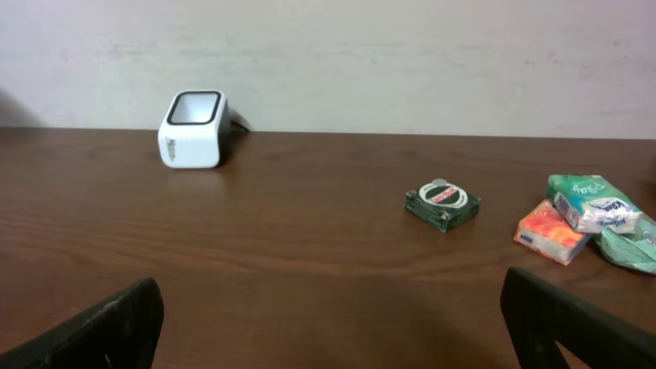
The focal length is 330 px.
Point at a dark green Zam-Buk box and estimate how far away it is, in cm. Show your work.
Pixel: (441, 203)
Opposite edges: (413, 189), (469, 219)
Size in the image = sqrt((469 - 413)^2 + (219 - 189)^2) = 64 px
Physical size: about 7.1 cm
Distance from the camera = focal length * physical size / size in the image = 330 * 7.1 / 64 = 36.6 cm
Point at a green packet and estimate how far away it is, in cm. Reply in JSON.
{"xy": [627, 249], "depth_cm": 31.6}
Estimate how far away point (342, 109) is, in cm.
60.0
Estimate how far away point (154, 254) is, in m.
0.350
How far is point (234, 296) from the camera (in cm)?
30.2
